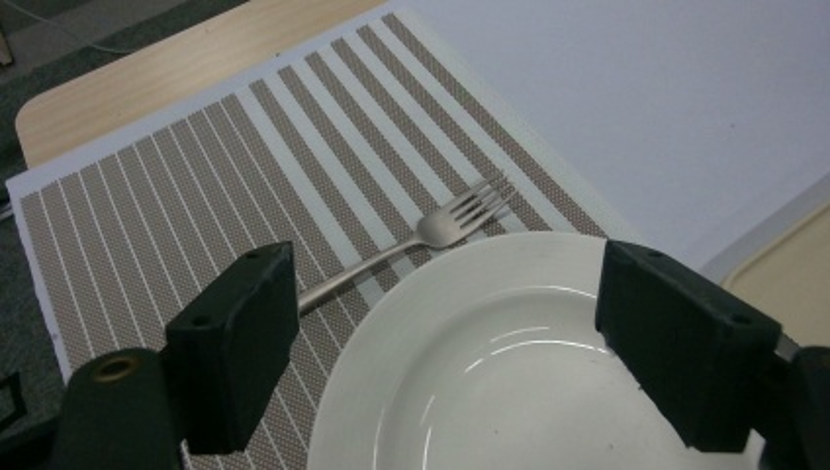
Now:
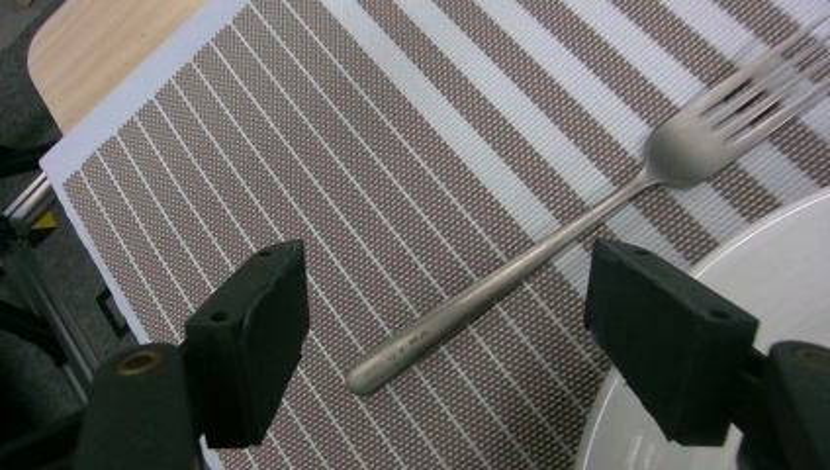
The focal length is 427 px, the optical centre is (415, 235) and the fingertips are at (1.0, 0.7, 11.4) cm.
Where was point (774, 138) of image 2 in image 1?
[485, 229]
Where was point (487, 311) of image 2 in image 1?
[310, 312]
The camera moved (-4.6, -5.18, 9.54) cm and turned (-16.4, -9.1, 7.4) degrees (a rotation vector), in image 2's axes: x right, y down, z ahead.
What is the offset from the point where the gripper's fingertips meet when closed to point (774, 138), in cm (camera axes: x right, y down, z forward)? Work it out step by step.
In image 1: (485, 229)
Lens distortion: small
Without the rotation = (485, 229) rotated by (16.4, 9.1, -7.4) degrees = (553, 85)
Disparity in x = 553 - 774 = -221 px
Pixels from centre = 553 - 415 = 138 px
Depth = (focal length * move right - pixels from centre * move ahead) / disparity = (427 * (-4.6) - 138 * 9.54) / (-221) = (-1964.2 - 1316.52) / (-221) = -3280.72 / (-221) = 14.8 cm
Right of the camera ≈ 12.6 cm
Down from the camera ≈ -3.4 cm
Offset = (right, down, depth) - fingertips = (12.6, -3.4, 14.8) - (1.0, 0.7, 11.4) = (11.6, -4.1, 3.4) cm
Would closing now pinch that exact spot? no
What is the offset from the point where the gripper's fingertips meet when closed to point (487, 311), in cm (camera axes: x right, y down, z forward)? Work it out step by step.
In image 1: (310, 312)
Lens distortion: small
Without the rotation = (310, 312) rotated by (16.4, 9.1, -7.4) degrees = (383, 197)
Disparity in y = 197 - 311 = -114 px
Pixels from centre = 197 - 235 = -38 px
Depth = (focal length * move down - pixels from centre * move ahead) / disparity = (427 * (-5.18) - (-38) * 9.54) / (-114) = (-2211.86 - (-362.52)) / (-114) = -1849.34 / (-114) = 16.2 cm
Right of the camera = (x - centre x) * depth / focal length = (487 - 415) * 16.2 / 427 = 2.7 cm
Down from the camera = (y - centre y) * depth / focal length = (311 - 235) * 16.2 / 427 = 2.9 cm
Offset = (right, down, depth) - fingertips = (2.7, 2.9, 16.2) - (1.0, 0.7, 11.4) = (1.7, 2.2, 4.8) cm
Would closing now pinch that exact spot? no
